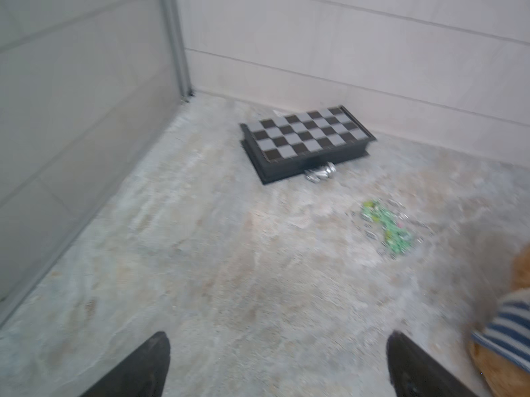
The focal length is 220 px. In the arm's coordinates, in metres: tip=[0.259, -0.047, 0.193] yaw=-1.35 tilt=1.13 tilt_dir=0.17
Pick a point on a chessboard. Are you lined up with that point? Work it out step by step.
Chessboard: pixel (291, 144)
Where the gripper would land if it went straight down: (255, 380)
Error right in the image ≈ 0.046 m
Error up in the image ≈ 0.334 m
Image right, in the arm's axes = (cos(yaw), sin(yaw)) = (cos(-1.35), sin(-1.35)) = (0.219, -0.976)
Image up, in the arm's axes = (-sin(yaw), cos(yaw)) = (0.976, 0.219)
Move = error right * image right + error up * image up = 0.046 * (0.219, -0.976) + 0.334 * (0.976, 0.219) = (0.336, 0.028) m
Target = tip + move = (0.259, -0.047) + (0.336, 0.028) = (0.595, -0.019) m
Distance to move = sqrt(0.336^2 + 0.028^2) = 0.337 m
Lined up (within 0.02 m)? 0.337 >= 0.02, so no
